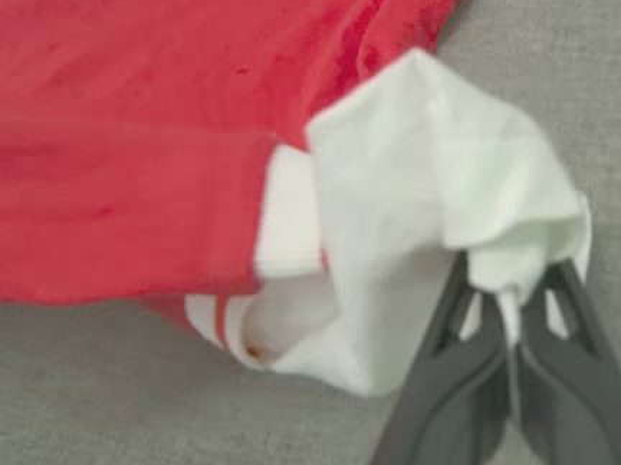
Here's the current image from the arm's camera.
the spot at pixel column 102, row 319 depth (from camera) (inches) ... 9
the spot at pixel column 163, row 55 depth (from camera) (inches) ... 11
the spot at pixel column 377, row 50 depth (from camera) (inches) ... 9
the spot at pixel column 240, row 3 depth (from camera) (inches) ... 11
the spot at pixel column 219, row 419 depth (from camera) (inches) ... 7
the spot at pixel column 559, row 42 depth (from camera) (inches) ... 9
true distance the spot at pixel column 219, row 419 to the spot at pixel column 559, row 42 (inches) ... 6
